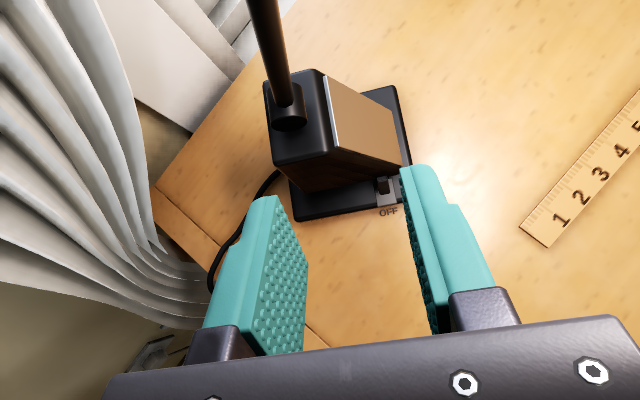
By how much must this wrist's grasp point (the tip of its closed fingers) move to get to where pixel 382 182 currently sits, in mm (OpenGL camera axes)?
(44, 23, -180)

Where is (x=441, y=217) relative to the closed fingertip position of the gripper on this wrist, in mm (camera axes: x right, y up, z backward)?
(21, 3, 38)

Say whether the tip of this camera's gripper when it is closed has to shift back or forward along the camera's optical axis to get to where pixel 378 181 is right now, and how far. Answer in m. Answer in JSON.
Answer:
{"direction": "forward", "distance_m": 0.179}

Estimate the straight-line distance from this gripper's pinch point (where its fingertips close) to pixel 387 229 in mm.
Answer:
210

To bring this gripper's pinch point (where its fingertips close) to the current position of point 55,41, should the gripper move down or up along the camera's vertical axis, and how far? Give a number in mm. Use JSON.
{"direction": "up", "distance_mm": 93}

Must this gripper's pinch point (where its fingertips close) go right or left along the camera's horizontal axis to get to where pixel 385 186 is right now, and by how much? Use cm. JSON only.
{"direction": "right", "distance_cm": 4.7}

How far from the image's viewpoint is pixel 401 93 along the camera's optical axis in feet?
1.15

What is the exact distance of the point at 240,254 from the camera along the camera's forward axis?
0.337 feet

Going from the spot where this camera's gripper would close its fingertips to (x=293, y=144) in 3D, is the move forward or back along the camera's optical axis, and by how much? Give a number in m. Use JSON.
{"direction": "forward", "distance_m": 0.113}

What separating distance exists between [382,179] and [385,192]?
18mm

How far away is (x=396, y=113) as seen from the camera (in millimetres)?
337

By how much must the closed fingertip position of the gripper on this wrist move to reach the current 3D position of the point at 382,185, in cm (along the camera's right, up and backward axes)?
(4.4, 2.1, -18.3)

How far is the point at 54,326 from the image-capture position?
0.46m

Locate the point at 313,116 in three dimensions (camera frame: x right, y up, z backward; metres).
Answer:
(-0.004, 0.057, -0.243)

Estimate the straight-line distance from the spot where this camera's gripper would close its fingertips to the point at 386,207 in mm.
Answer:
213

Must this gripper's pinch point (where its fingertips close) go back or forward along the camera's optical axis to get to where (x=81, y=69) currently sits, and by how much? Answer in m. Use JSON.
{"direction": "forward", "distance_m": 0.076}

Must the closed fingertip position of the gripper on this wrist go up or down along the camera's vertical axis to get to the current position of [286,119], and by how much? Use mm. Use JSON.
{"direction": "up", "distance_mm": 58}

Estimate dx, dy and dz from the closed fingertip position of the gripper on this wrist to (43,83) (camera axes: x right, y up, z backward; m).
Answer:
(-0.161, 0.071, -0.065)
